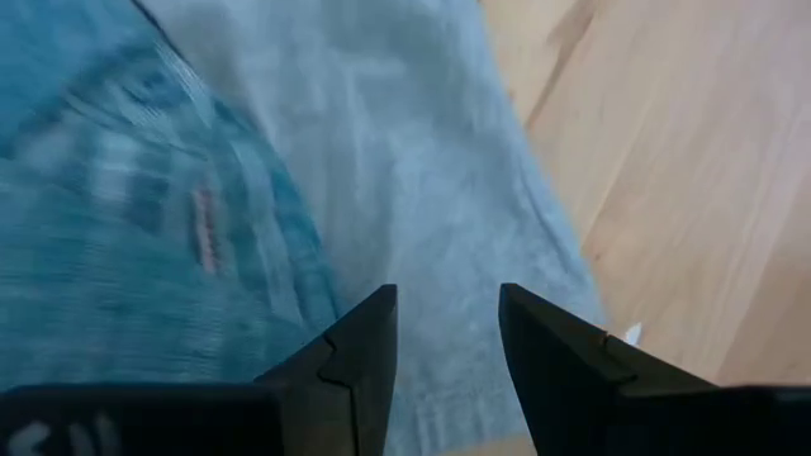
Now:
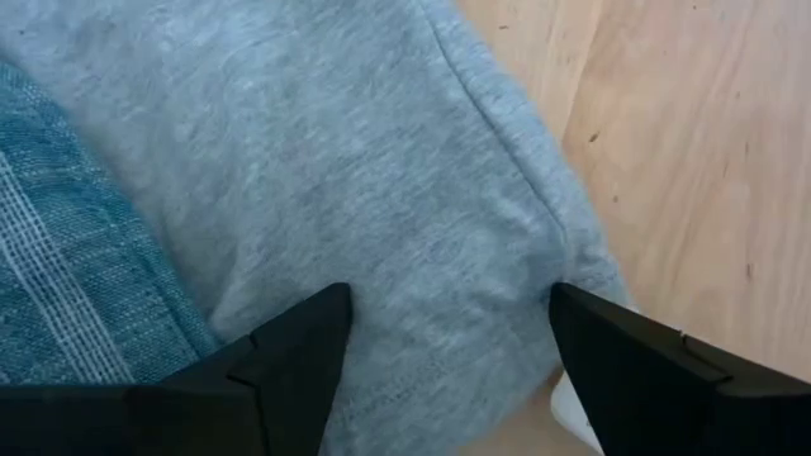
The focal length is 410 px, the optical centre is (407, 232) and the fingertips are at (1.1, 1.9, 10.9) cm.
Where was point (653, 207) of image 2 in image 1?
[627, 308]
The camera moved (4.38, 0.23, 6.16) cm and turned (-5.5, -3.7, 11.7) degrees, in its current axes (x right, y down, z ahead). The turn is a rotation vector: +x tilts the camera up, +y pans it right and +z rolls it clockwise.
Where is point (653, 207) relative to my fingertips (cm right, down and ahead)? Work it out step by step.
Same point in image 1: (627, 308)
Lens distortion: small, but there's too little parallax to triangulate reliably
Estimated depth: about 12.6 cm
Right of the camera = (x - centre x) * depth / focal length = (653 - 407) * 12.6 / 410 = 7.6 cm
Down from the camera = (y - centre y) * depth / focal length = (207 - 232) * 12.6 / 410 = -0.8 cm
From the fingertips = (right, down, depth) - fingertips = (7.6, -0.8, 12.6) - (1.1, 1.9, 10.9) = (6.5, -2.7, 1.7) cm
Between the fingers? no
